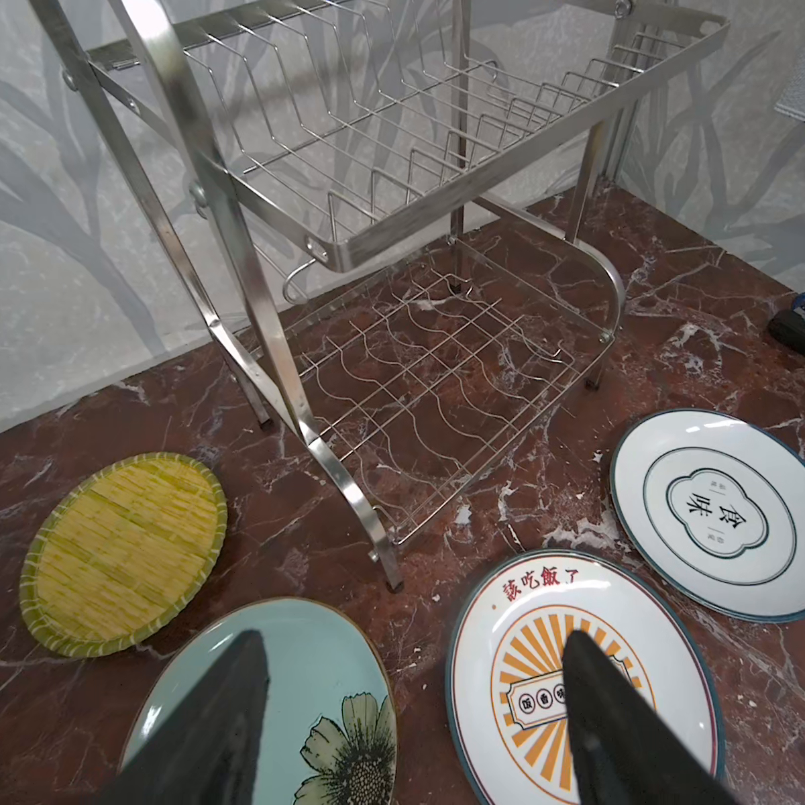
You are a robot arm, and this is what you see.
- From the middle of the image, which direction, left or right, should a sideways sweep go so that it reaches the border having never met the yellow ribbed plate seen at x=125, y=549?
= right
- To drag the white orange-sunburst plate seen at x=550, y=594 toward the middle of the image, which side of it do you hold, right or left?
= left
